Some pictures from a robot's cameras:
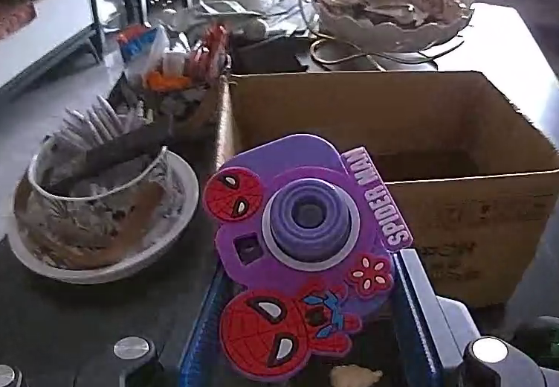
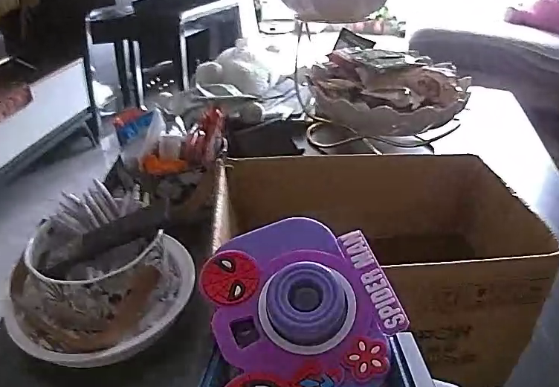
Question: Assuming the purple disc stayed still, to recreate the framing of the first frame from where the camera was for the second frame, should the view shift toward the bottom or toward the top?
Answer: Toward the bottom

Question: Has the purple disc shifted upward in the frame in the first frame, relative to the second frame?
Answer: Yes

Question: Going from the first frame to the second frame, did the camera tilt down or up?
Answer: Up

